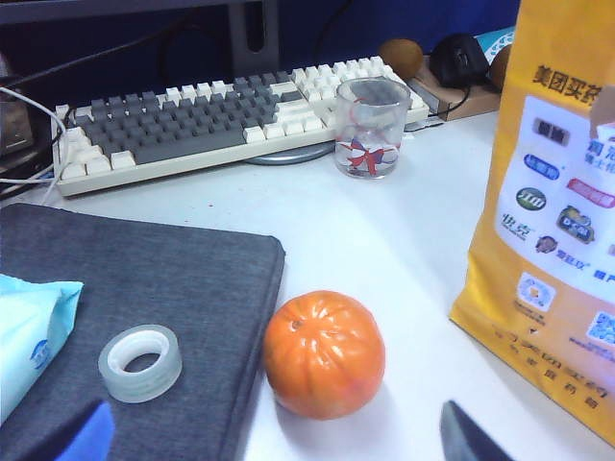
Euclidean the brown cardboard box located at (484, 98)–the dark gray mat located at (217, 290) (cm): 48.3
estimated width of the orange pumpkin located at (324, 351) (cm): 7.1
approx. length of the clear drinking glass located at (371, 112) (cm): 12.1
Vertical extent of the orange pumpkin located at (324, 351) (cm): 7.0
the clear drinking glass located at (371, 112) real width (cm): 7.1
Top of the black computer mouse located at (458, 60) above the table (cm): 8.2
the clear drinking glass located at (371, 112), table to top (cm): 8.7
